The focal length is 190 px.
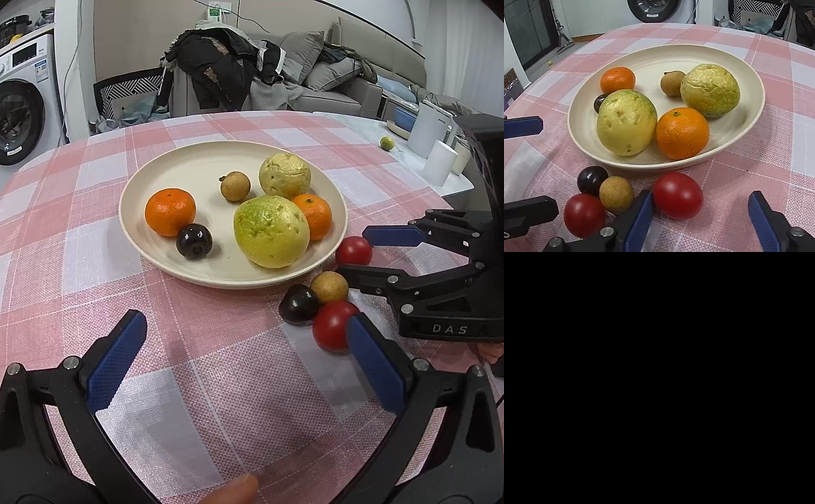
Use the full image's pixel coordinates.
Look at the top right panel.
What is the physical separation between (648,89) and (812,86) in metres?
0.219

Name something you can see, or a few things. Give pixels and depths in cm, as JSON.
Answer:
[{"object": "red tomato", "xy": [677, 195], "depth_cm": 10.0}, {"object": "plate", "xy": [757, 109], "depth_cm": 13.9}]

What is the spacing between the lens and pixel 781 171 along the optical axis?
120 mm

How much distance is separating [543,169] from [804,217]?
0.237 metres

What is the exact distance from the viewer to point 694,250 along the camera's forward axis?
0.096 m

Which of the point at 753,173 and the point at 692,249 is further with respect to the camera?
the point at 753,173

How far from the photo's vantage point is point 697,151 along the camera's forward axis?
0.127 meters

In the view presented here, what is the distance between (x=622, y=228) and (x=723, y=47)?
0.307 m

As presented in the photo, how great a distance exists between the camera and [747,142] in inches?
5.74

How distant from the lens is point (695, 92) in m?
0.140

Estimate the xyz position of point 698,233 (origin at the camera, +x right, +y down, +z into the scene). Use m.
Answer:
(0.023, 0.068, 0.103)

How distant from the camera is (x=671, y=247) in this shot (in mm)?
100

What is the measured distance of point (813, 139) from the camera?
134 millimetres

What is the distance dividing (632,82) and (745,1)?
1660 millimetres

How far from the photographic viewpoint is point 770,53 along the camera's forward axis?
264 mm

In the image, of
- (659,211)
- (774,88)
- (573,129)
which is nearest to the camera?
(659,211)

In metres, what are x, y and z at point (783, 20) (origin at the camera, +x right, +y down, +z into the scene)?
(0.797, -0.788, 0.954)

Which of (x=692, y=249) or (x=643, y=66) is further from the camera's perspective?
(x=643, y=66)
